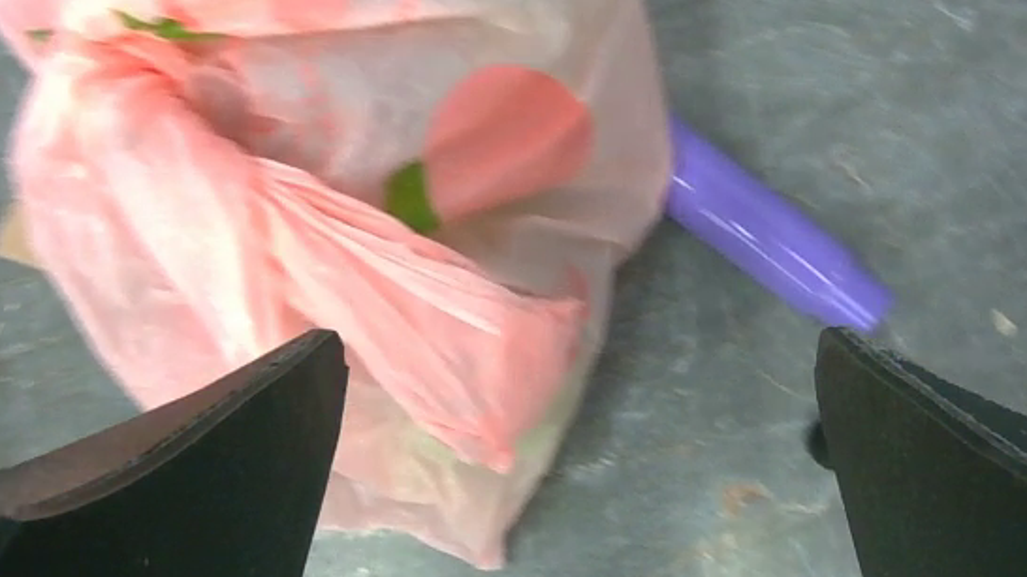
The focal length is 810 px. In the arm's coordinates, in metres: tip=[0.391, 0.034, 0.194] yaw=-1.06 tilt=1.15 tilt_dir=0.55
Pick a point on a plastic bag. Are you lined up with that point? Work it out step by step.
Plastic bag: pixel (333, 36)
Spot straight below the gripper: (625, 410)
Error right in the image ≈ -0.079 m
Error up in the image ≈ 0.102 m
Image right, in the arm's axes = (cos(yaw), sin(yaw)) = (cos(-1.06), sin(-1.06)) = (0.489, -0.872)
Image up, in the arm's axes = (-sin(yaw), cos(yaw)) = (0.872, 0.489)
Move = error right × image right + error up × image up = -0.079 × (0.489, -0.872) + 0.102 × (0.872, 0.489) = (0.050, 0.119) m
Goal = tip + move = (0.391, 0.034) + (0.050, 0.119) = (0.441, 0.153) m
Distance to move = √(0.050² + 0.119²) = 0.129 m
Lined up (within 0.02 m)? 0.129 ≥ 0.02, so no
